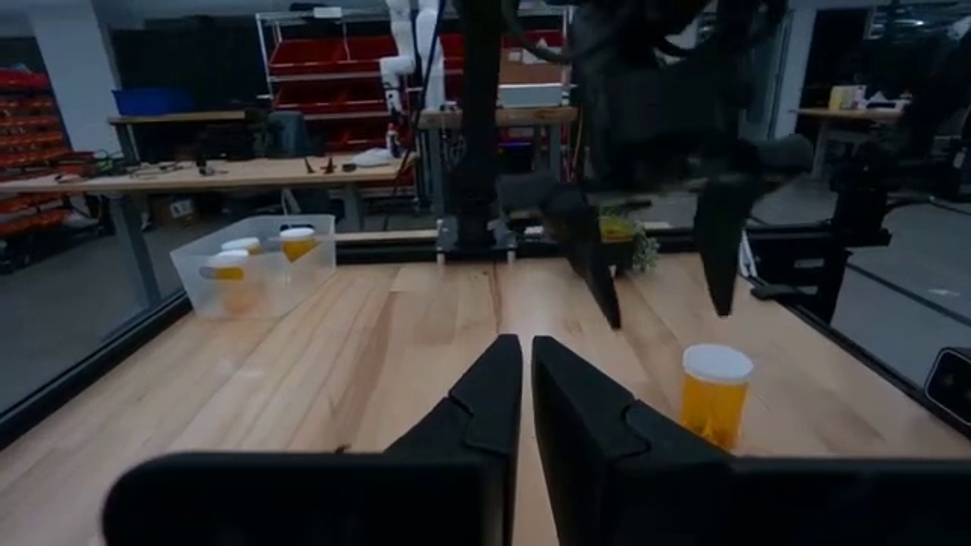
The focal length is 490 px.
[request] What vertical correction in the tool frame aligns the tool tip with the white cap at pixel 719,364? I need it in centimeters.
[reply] It's 11.6 cm down in the gripper's frame.
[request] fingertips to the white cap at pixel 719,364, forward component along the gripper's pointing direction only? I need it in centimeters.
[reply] Around 20.0 cm forward.
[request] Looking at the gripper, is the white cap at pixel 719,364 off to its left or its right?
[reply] Confirmed: right.
